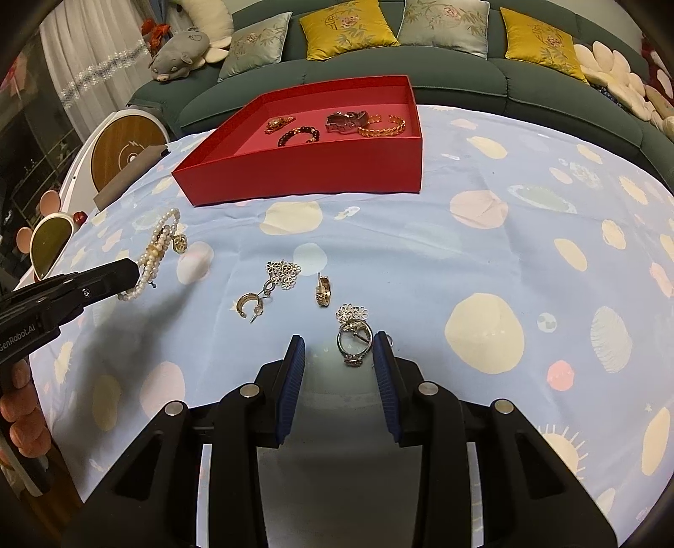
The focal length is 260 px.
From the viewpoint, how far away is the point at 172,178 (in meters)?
0.33

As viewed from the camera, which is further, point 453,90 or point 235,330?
point 453,90

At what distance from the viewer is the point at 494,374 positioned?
0.350ft

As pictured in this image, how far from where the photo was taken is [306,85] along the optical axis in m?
0.32

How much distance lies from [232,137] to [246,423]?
346 mm

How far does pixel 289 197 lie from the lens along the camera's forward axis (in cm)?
21.7

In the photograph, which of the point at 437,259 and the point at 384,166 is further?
the point at 384,166

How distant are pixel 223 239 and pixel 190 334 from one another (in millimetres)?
86

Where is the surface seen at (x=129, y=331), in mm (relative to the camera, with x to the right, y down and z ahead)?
(-180, 50, 167)

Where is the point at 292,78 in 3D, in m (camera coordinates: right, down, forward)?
(-0.163, -0.719, 0.748)

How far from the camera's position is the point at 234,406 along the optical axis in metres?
0.07

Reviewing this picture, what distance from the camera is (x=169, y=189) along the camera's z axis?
0.996 ft

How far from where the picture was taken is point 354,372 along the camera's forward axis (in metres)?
0.12

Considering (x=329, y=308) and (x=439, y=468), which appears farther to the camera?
(x=329, y=308)

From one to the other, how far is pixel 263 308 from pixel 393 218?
0.11m

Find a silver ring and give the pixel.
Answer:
(354, 339)

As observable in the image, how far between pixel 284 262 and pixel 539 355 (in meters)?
0.17

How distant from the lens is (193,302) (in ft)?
0.56
